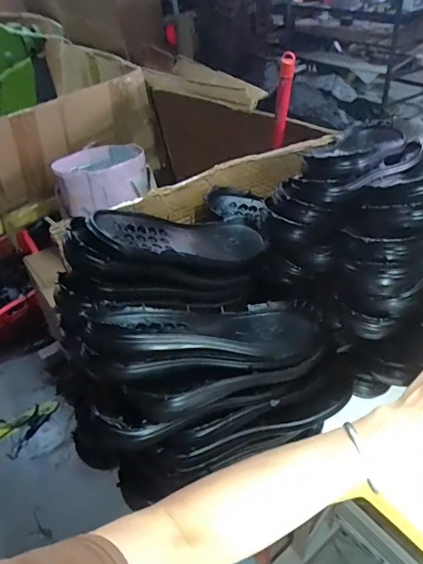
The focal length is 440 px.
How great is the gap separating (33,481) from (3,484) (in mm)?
121

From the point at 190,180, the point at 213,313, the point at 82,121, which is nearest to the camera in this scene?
the point at 213,313

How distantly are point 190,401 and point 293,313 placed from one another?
183 millimetres

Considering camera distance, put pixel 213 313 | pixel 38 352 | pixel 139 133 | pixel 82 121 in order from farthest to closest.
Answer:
pixel 38 352, pixel 139 133, pixel 82 121, pixel 213 313

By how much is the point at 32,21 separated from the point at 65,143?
2.085ft

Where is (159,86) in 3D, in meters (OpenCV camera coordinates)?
(-0.143, -0.539, 1.211)

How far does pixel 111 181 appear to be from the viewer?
1030 millimetres

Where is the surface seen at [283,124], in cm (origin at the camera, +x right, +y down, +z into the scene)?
(14.0, -30.7, 85.2)

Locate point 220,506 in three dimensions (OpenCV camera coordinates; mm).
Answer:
(8, 193, 382)

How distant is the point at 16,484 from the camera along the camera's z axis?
1608 mm

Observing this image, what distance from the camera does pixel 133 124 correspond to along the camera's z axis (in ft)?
4.147

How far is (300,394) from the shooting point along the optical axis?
52.2 cm

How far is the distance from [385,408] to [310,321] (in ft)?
0.502

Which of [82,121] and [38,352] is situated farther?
[38,352]

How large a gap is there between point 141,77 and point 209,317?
2.979 feet

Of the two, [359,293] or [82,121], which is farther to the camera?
[82,121]

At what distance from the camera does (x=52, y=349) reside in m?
2.032

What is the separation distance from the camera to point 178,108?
4.063ft

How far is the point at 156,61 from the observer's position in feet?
4.327

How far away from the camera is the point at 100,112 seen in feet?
3.777

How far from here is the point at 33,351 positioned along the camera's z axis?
212.8 cm

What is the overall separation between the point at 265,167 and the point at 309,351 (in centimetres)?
36.7

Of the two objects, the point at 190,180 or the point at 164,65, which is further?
the point at 164,65
